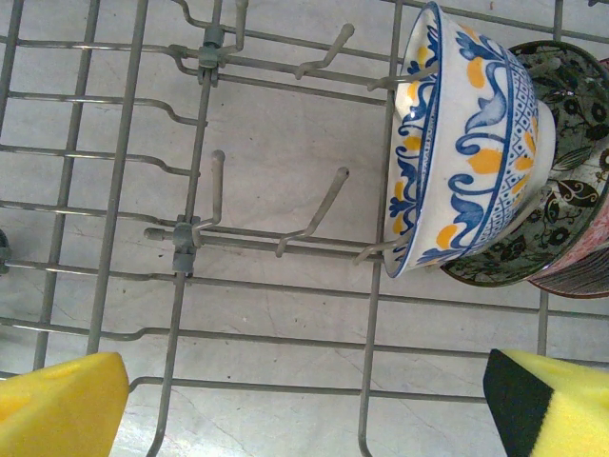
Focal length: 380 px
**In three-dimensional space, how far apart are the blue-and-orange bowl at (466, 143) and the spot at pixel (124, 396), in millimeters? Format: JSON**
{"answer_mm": 127}

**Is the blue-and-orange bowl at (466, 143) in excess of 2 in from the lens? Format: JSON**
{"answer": true}

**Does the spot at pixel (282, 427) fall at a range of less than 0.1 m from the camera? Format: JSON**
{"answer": false}

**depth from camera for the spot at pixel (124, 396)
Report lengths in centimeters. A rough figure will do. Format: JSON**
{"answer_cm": 9}

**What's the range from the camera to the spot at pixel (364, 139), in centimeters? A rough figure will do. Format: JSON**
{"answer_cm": 26}

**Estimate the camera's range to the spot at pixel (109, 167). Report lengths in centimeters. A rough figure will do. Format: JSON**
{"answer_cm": 23}

